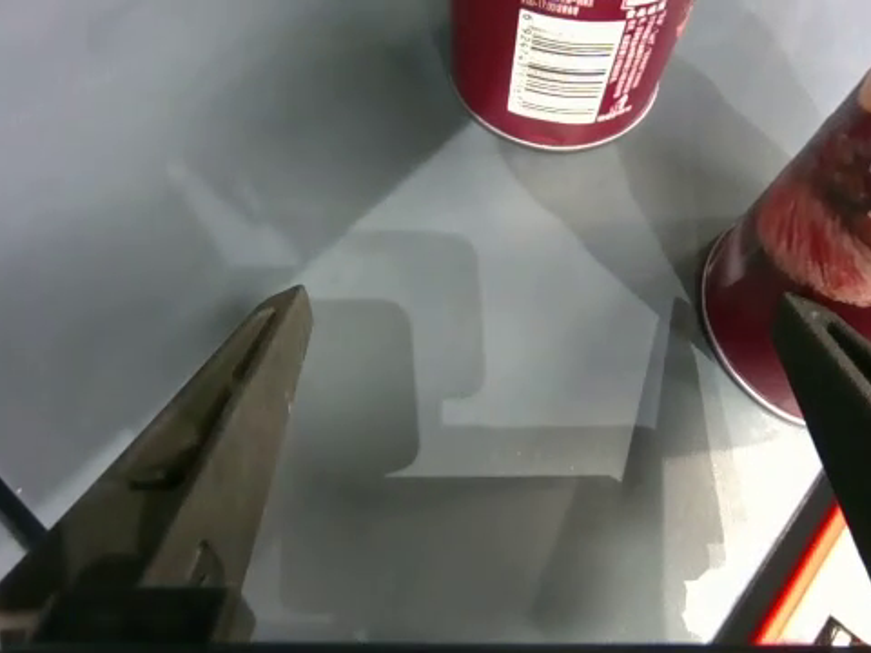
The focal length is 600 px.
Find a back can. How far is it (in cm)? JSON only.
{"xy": [565, 66], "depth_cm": 14.8}
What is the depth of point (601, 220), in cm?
17.7
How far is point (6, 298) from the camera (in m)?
0.160
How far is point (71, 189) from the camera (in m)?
0.173
